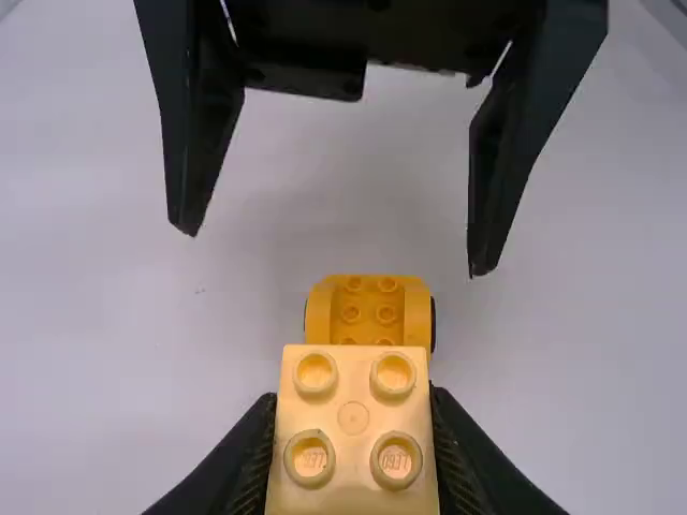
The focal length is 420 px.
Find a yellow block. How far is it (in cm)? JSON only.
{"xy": [354, 444], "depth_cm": 8.0}
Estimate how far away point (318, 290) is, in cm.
19.1
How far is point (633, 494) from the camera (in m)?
0.162
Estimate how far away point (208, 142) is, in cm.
14.2
